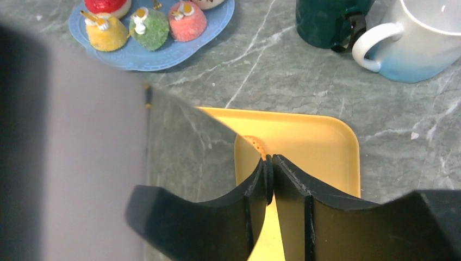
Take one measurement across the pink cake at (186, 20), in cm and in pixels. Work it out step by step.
Actual span ≈ 5.0 cm
Opposite edges: (169, 24), (205, 17)
Apparent span = sqrt((205 - 169)^2 + (24 - 17)^2) = 37 px
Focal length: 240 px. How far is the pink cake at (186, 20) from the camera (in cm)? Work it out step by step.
Depth = focal length * actual span / apparent span = 240 * 5.0 / 37 = 32.4 cm
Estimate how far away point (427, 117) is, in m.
0.26
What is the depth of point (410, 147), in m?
0.25
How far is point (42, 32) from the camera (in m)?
0.39
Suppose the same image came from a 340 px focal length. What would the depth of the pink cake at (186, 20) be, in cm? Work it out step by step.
Depth = focal length * actual span / apparent span = 340 * 5.0 / 37 = 45.9 cm
